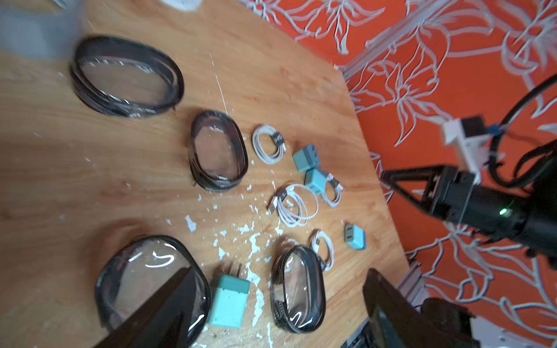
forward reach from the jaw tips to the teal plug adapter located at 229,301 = 6.9 centimeters
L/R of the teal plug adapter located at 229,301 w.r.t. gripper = left
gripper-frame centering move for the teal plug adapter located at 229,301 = left: 5.9 centimeters, then down: 13.3 centimeters
